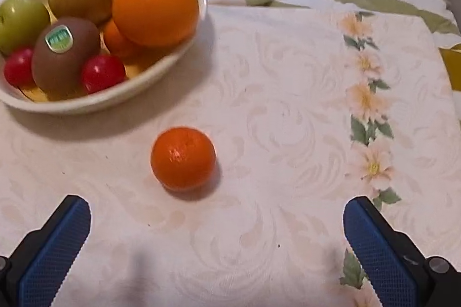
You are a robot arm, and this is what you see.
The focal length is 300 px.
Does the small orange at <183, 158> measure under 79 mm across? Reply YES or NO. YES.
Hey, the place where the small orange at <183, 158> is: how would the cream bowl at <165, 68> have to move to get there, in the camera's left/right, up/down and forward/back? 15 mm to the right / 53 mm down / 30 mm back.
